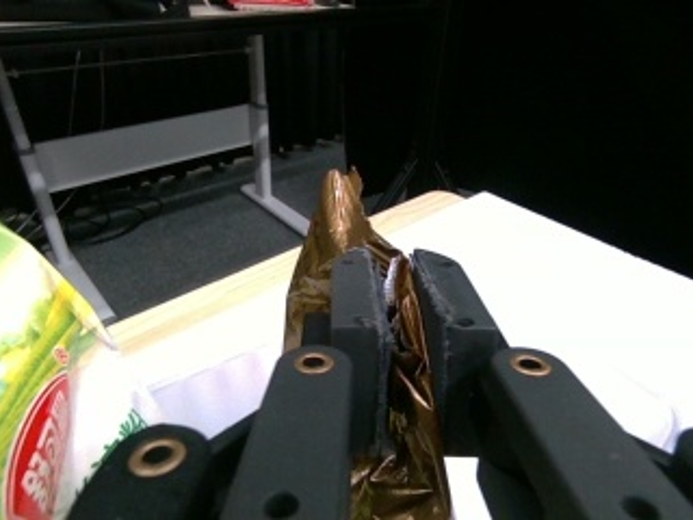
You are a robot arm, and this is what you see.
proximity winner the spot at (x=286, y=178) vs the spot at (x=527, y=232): The spot at (x=527, y=232)
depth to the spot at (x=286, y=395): 6.3 cm
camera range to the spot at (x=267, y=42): 197.3 cm
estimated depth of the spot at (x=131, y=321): 36.3 cm
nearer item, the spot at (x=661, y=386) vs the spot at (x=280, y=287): The spot at (x=661, y=386)
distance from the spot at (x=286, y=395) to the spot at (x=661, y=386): 33.3 cm
